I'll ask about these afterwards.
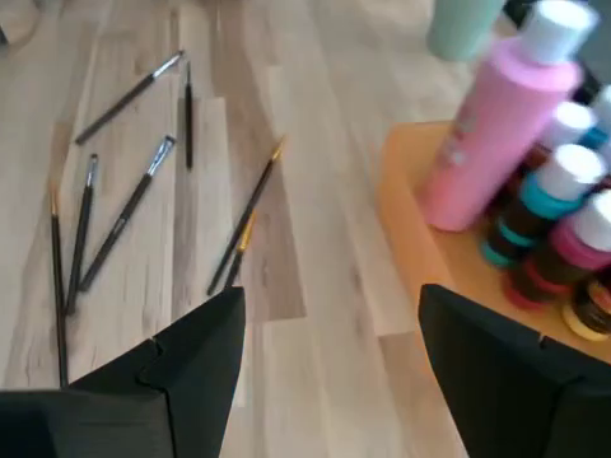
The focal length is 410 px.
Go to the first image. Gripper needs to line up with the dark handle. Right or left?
left
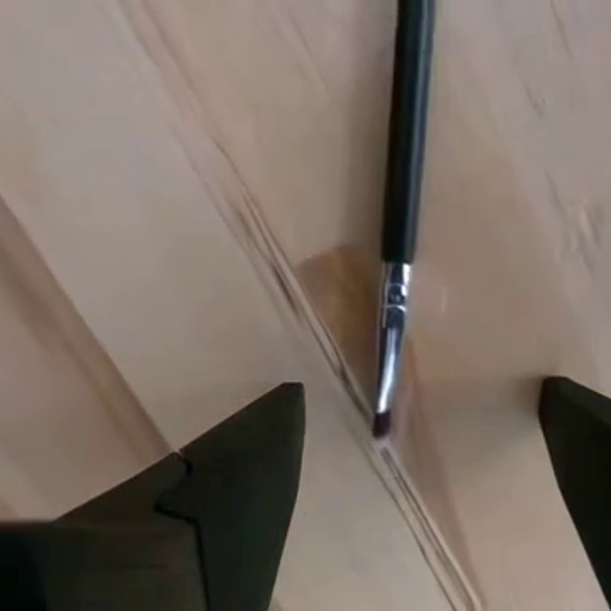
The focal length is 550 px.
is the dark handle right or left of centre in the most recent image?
right
